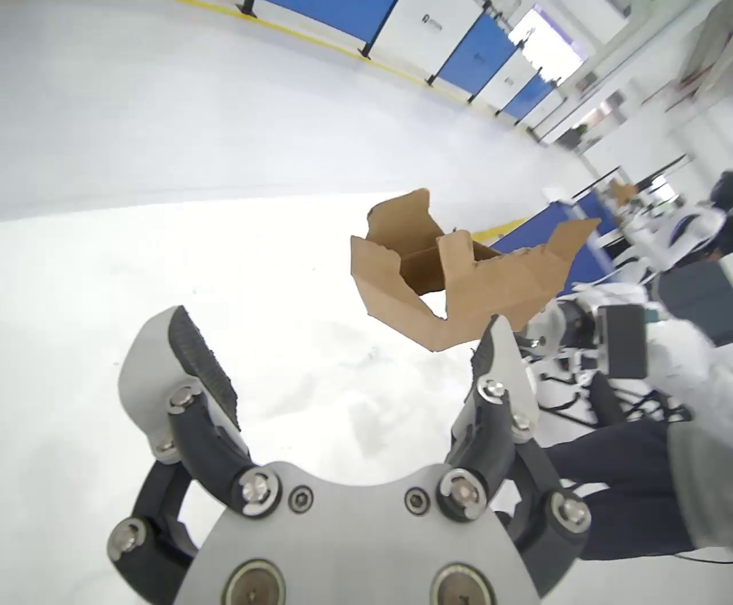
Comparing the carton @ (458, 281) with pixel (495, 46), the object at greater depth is pixel (495, 46).
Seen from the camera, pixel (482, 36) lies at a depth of 131 in.
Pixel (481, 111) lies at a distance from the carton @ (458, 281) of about 241 in.
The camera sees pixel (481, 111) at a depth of 186 in.
